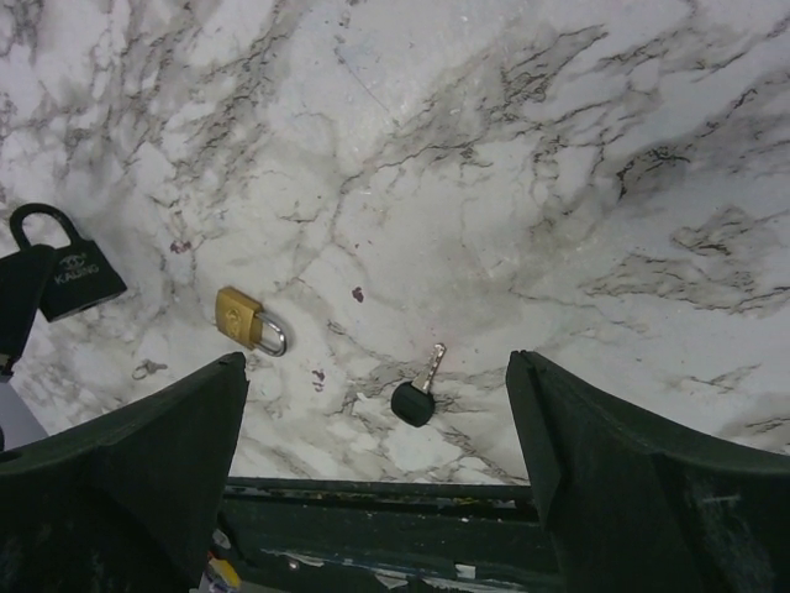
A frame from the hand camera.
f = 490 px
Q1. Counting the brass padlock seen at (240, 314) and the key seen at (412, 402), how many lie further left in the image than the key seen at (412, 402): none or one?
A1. one

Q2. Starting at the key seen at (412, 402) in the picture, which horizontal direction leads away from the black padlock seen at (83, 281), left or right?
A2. right

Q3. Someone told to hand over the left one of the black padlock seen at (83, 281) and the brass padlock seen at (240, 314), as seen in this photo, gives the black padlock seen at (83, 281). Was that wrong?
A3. no

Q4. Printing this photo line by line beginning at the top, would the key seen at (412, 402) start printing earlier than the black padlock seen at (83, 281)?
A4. no

